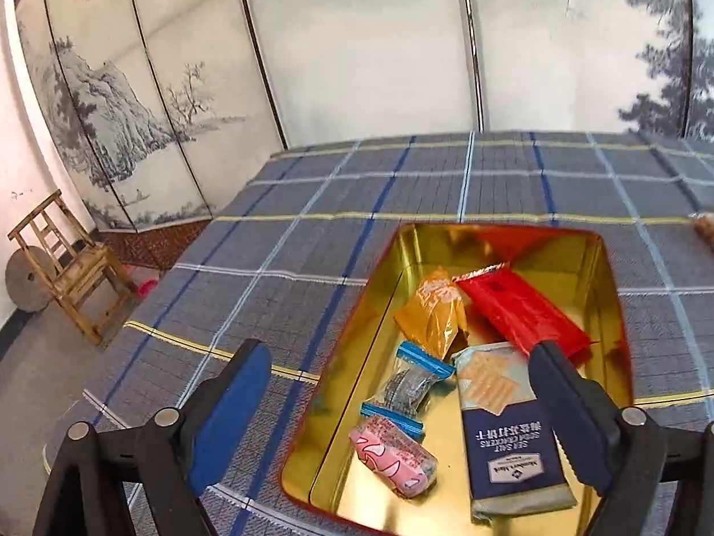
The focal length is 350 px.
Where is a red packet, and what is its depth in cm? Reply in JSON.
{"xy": [511, 305], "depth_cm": 24.4}
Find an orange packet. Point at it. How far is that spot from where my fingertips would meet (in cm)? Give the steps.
Where the fingertips would meet: pixel (399, 338), depth ≈ 13.1 cm
Orange packet: pixel (432, 316), depth ≈ 24.8 cm
Ahead = object depth - fingertip depth = 24.8 - 13.1 = 11.7 cm
Right of the fingertips ≈ 2.3 cm
Down from the fingertips ≈ 1.5 cm
Distance = √(ahead² + right² + down²) = √(11.7² + 2.3² + 1.5²) = 12.0 cm
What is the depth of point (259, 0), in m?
0.627
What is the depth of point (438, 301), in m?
0.249
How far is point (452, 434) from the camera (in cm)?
20.0
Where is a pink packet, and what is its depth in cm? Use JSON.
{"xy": [384, 448], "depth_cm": 16.9}
